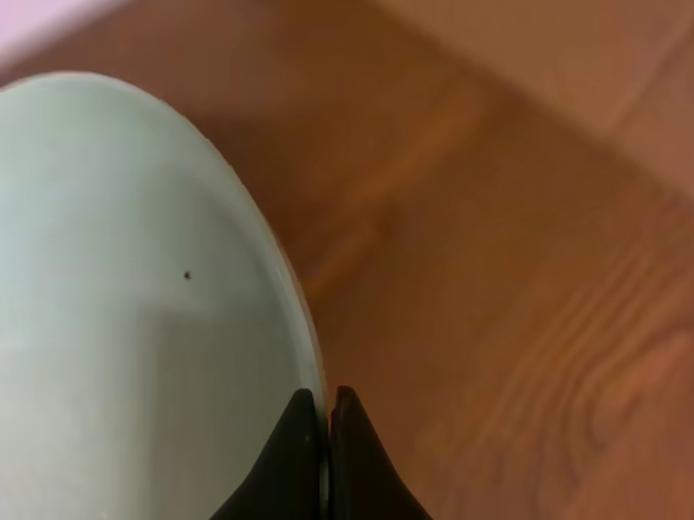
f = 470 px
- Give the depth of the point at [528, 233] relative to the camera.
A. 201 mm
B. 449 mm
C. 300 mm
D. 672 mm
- C. 300 mm
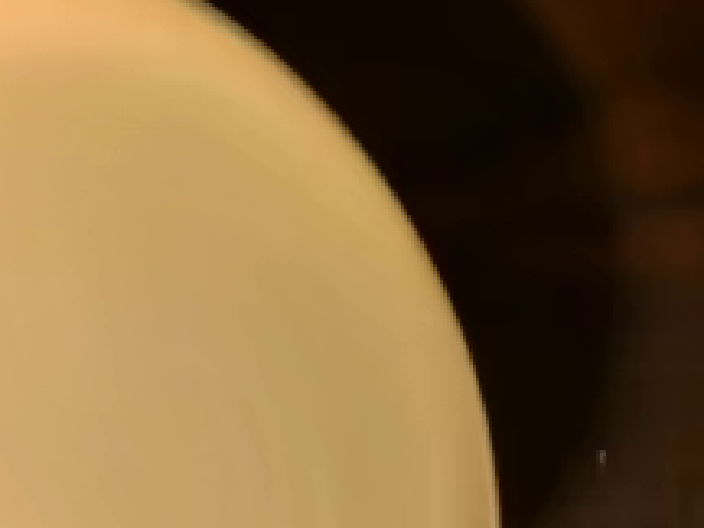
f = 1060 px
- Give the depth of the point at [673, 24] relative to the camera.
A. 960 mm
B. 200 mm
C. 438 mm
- B. 200 mm
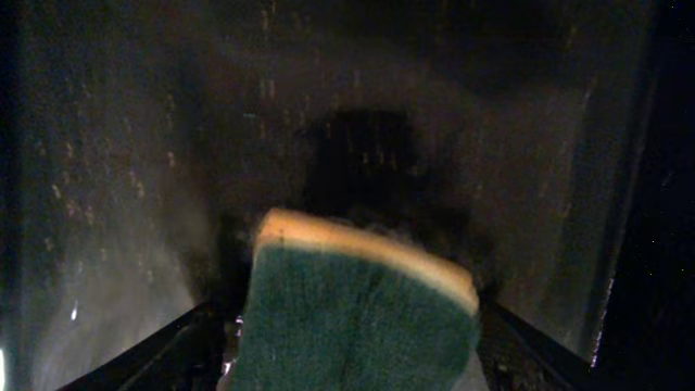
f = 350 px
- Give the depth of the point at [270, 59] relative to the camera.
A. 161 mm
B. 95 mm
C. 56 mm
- B. 95 mm
